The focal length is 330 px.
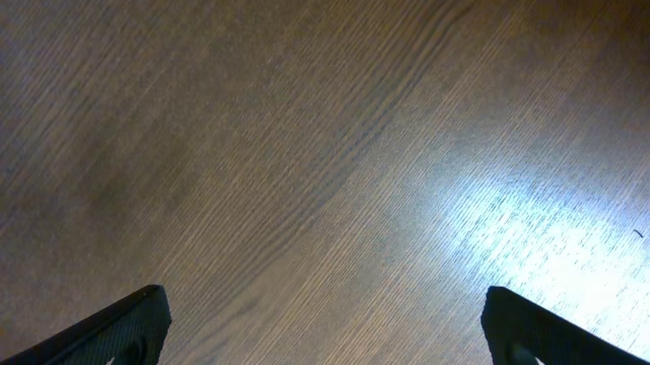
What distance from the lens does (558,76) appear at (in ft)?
0.830

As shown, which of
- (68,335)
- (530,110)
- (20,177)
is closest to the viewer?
(68,335)

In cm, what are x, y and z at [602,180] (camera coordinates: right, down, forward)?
(22.4, 0.0, 26.0)

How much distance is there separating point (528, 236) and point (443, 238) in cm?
7.0

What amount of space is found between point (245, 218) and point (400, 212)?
0.375ft

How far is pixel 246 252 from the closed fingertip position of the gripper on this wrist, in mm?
155

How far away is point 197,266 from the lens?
236mm

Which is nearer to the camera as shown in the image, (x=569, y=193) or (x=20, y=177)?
(x=20, y=177)

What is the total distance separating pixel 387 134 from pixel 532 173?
120mm

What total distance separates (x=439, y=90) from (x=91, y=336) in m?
0.245

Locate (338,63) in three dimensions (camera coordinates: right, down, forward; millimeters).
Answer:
(12, -85, 238)

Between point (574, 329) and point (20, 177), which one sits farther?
point (20, 177)

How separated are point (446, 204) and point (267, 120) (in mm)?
147

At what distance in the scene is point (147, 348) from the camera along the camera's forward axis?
85 mm

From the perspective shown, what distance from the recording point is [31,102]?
0.220m

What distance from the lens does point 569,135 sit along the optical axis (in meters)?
0.256

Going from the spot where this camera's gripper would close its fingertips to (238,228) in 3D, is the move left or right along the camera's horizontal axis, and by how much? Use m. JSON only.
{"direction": "left", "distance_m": 0.060}

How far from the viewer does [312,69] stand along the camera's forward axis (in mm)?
236

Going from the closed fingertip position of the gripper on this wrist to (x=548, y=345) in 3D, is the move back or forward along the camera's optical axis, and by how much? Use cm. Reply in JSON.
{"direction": "back", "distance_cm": 2.7}

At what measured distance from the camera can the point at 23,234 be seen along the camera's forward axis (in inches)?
8.82

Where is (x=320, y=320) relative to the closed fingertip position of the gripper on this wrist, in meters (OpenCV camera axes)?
(-0.001, 0.069, 0.150)

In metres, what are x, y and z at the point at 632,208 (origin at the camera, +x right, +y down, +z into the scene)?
(0.251, 0.022, 0.264)

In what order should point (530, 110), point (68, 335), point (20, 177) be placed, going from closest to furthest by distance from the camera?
point (68, 335)
point (20, 177)
point (530, 110)

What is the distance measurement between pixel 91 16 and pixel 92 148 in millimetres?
89

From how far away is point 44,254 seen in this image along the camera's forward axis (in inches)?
8.90

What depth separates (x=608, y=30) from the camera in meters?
0.255

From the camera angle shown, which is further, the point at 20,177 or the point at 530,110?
the point at 530,110
